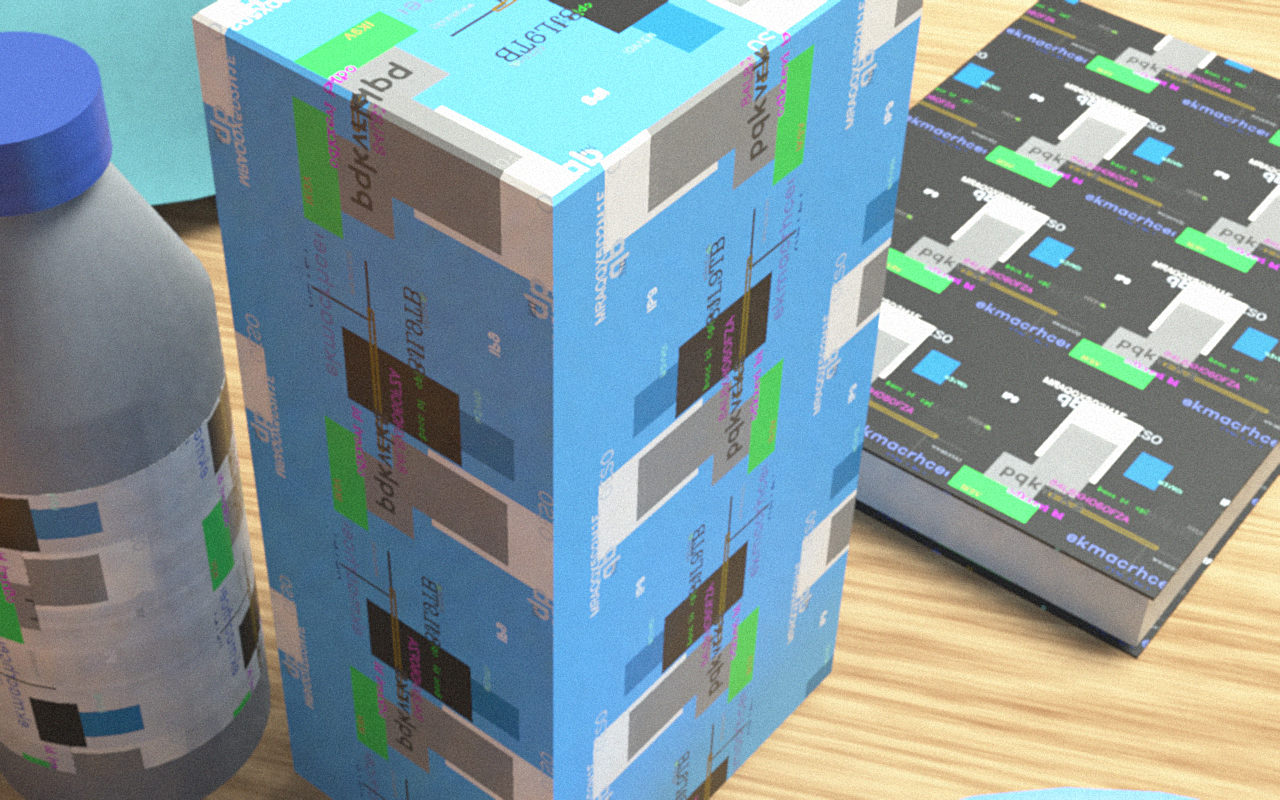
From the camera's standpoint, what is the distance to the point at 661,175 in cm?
28.1

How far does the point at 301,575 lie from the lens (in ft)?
1.182

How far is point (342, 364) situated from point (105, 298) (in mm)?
42

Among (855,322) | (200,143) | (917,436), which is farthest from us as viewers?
(200,143)

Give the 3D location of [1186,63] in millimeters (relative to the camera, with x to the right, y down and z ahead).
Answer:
(145, -89, 561)

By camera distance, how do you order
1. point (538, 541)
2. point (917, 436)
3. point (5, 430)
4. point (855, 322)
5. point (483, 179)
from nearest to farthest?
point (483, 179) < point (538, 541) < point (5, 430) < point (855, 322) < point (917, 436)

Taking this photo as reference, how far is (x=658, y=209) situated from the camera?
0.284 meters

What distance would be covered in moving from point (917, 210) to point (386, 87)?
0.253m

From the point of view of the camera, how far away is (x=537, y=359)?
0.282 meters

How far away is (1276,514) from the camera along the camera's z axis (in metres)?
0.465

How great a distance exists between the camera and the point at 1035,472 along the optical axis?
17.56 inches

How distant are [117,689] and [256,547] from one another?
81 millimetres

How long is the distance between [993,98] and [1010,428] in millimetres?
124

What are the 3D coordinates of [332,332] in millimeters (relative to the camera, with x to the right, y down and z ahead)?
(-45, -10, 312)

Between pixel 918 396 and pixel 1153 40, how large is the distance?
16.3 cm

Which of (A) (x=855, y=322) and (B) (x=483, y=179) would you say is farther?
(A) (x=855, y=322)

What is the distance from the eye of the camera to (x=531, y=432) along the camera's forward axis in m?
0.292

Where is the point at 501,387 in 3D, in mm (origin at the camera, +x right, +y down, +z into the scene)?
(-19, -2, 291)

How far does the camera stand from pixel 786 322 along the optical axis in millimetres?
334

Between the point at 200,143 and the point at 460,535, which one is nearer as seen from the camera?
the point at 460,535

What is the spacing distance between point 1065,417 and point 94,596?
213 mm

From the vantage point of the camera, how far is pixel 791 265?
32.6cm
